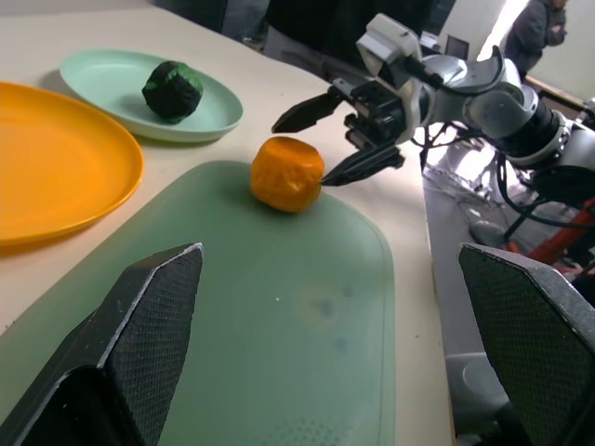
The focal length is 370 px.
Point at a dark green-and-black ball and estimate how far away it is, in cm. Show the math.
Pixel: (172, 92)
Endpoints: (156, 113), (191, 67)
Size in pixels = √((191 - 156)² + (113 - 67)²) = 58 px
True size ≈ 6.1 cm
Distance from the camera = focal length · true size / size in pixels = 370 · 6.1 / 58 = 38.9 cm
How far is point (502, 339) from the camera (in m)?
0.08
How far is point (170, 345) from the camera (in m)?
0.08
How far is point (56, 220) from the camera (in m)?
0.24
